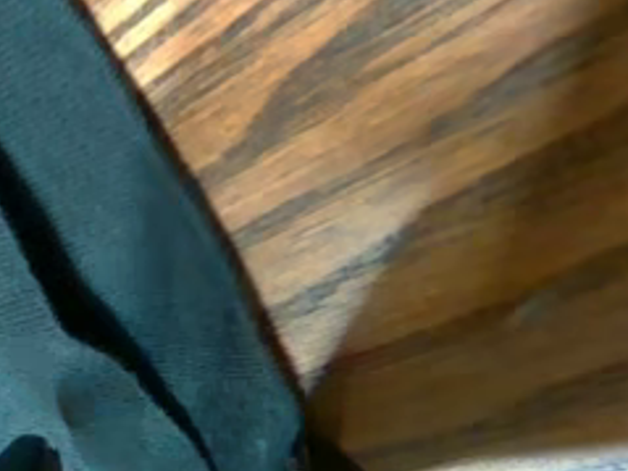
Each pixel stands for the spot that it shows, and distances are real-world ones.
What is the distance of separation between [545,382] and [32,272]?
0.169ft

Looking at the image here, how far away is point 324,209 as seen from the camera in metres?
0.077

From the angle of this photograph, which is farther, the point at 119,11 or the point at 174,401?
the point at 174,401

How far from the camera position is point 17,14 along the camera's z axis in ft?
0.231

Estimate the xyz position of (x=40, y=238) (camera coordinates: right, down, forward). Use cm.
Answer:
(-2.9, 0.0, 8.6)

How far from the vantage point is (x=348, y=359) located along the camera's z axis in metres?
0.088

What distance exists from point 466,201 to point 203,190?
0.023 metres

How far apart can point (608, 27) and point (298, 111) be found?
0.024 metres

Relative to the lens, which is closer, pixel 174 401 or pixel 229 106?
pixel 229 106

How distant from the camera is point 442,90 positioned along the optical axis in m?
0.067

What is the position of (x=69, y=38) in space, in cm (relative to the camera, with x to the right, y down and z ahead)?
(-2.1, -1.7, 7.1)

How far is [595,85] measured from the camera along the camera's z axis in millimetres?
64

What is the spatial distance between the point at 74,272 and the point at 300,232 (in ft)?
0.085

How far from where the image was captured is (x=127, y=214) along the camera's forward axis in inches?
3.22

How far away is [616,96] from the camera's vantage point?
0.212ft

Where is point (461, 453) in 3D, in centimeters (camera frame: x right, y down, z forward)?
(1.4, 2.2, 9.2)

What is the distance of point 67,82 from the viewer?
0.242 ft

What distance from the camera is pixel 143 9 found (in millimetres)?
68

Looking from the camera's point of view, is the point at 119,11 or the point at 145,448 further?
the point at 145,448

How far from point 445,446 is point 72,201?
0.149ft
